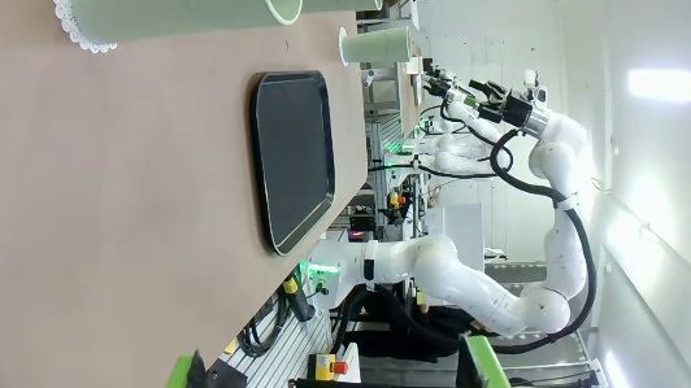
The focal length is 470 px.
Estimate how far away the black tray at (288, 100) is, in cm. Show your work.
Physical span ≈ 26.2 cm
Edge pixels: (286, 73), (300, 239)
Span in pixels = √((300 − 286)² + (239 − 73)²) = 167 px
Distance from the camera = focal length × physical span ÷ span in pixels = 470 × 26.2 ÷ 167 = 73.7 cm
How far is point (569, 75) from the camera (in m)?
4.198
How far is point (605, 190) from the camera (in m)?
3.719
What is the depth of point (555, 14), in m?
4.090
